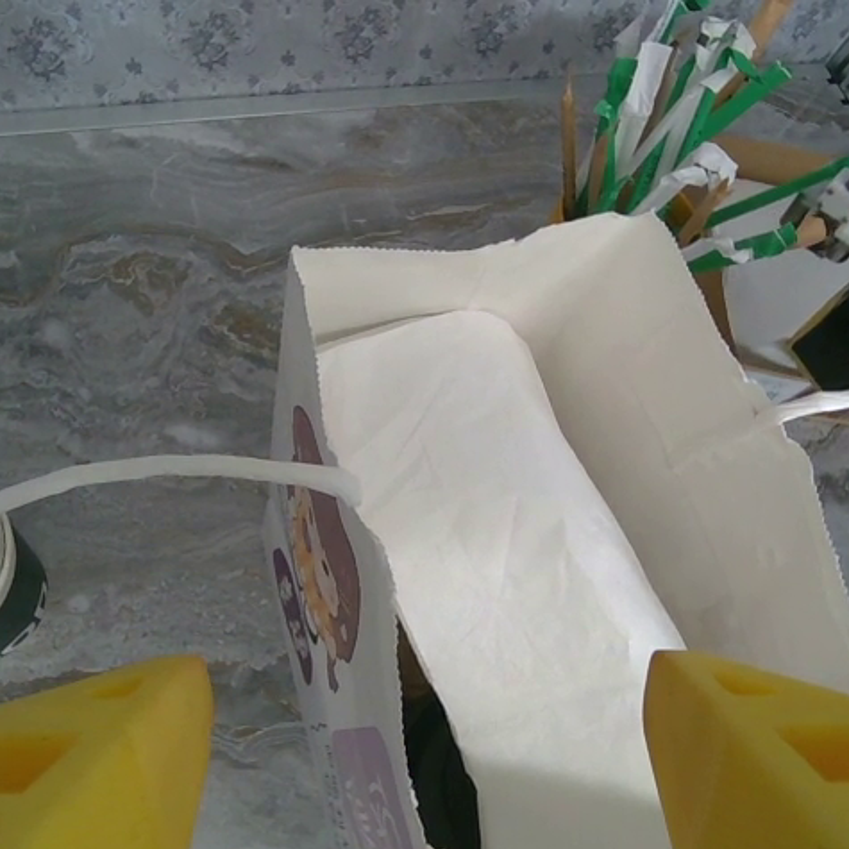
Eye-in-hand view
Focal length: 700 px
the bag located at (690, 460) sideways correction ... right by 3 in
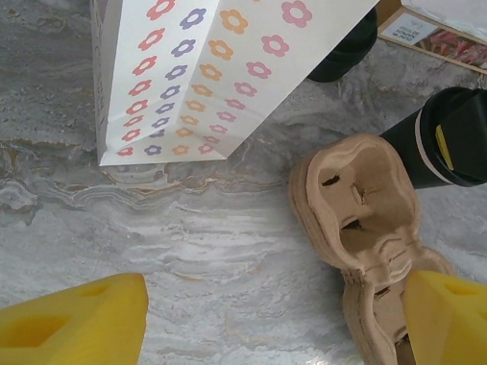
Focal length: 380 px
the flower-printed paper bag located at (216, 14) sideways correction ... left by 1 in
